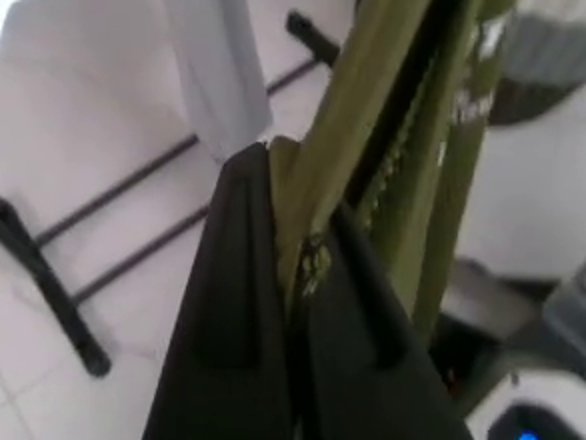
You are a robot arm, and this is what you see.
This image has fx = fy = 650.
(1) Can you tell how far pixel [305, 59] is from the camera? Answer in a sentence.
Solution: Judging by eye, pixel [305, 59] is 136.1 centimeters from the camera.
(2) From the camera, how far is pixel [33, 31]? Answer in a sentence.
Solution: Seen from the camera, pixel [33, 31] lies at a depth of 139.8 centimeters.
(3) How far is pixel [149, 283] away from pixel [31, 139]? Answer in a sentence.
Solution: Pixel [31, 139] lies at a distance from pixel [149, 283] of about 41.8 centimeters.
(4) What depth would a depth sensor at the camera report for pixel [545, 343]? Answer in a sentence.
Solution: Relative to the camera, pixel [545, 343] sits at a depth of 58.4 centimeters.
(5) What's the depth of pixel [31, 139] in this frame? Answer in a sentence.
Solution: The distance from the camera to pixel [31, 139] is 127.2 centimeters.
